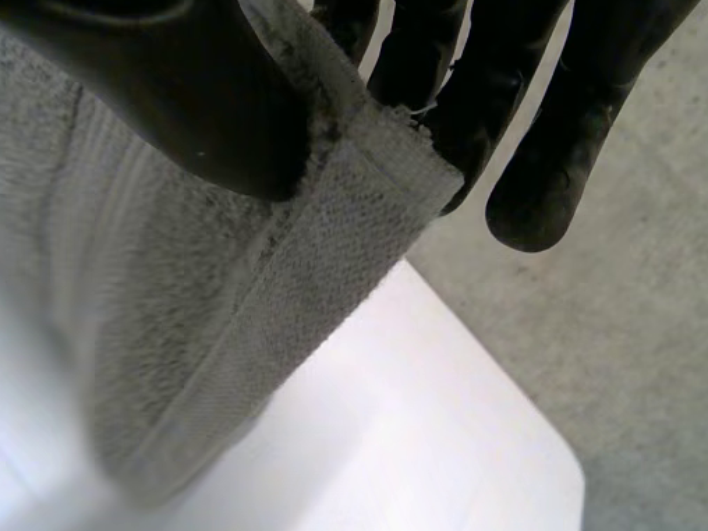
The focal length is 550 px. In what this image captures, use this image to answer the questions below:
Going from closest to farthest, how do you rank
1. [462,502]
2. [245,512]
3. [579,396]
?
[245,512], [462,502], [579,396]

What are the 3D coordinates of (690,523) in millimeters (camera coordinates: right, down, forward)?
(403, 309, 655)

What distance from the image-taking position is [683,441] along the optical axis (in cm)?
64.0

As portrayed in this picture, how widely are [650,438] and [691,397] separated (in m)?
0.071

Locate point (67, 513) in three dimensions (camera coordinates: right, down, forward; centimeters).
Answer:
(-15.2, 13.2, 29.2)

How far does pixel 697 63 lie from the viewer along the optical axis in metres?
0.559

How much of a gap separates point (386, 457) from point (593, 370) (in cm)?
31.8

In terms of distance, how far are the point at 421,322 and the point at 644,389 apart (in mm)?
275

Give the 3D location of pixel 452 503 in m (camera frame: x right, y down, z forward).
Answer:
(0.089, 0.217, 0.500)

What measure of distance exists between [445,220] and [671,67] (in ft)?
0.981

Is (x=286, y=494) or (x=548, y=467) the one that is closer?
(x=286, y=494)

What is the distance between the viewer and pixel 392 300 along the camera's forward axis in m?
0.649

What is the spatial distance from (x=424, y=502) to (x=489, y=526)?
0.075 m

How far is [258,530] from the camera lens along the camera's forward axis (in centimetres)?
36.7

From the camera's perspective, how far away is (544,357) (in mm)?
690

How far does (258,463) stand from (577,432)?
45.8cm

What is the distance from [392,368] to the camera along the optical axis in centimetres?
57.6

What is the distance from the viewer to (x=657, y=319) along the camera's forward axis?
0.626m

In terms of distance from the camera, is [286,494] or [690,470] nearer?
[286,494]

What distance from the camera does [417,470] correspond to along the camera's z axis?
0.507 meters

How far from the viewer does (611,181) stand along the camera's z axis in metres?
0.617

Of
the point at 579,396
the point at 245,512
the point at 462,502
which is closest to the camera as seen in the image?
the point at 245,512
